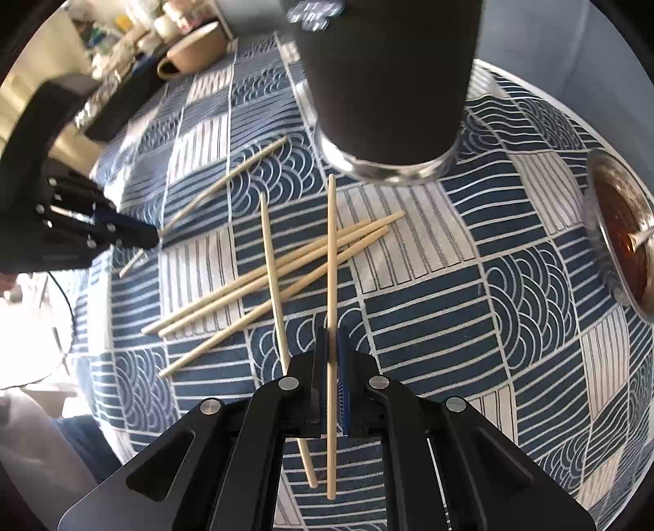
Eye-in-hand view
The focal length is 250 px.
Q1. What's the distance to the patterned tablecloth at pixel (470, 286) from the camera position? [millimetres] Tell me briefly.
A1. The range from the camera to the patterned tablecloth at pixel (470, 286) is 128 mm.

Q2. Give the depth of pixel (244, 164) relative to the camera. [millimetres] Tell me briefly.
A2. The camera sees pixel (244, 164) at a depth of 182 mm.

Q3. Calculate the distance from the patterned tablecloth at pixel (470, 286) to pixel (244, 164). [millimetres] Tell me briefly.
A3. Straight-line distance, the patterned tablecloth at pixel (470, 286) to pixel (244, 164): 185 mm.

Q4. Find out if pixel (453, 286) is farther than 72 mm from the camera
A4. Yes.

